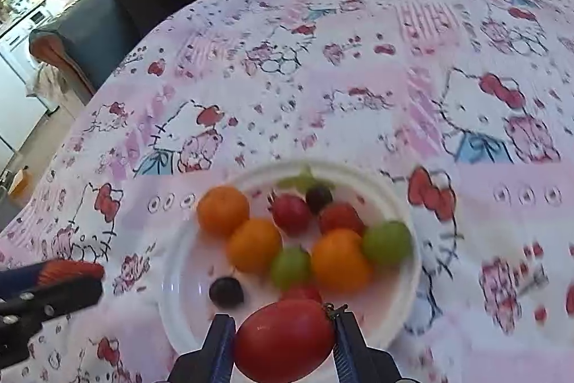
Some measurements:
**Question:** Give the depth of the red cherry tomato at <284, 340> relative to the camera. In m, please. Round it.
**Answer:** About 0.11 m

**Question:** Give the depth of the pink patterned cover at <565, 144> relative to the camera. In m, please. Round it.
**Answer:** About 0.22 m

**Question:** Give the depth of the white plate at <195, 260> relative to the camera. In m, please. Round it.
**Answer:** About 0.29 m

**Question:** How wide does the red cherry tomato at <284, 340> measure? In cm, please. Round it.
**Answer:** About 3 cm

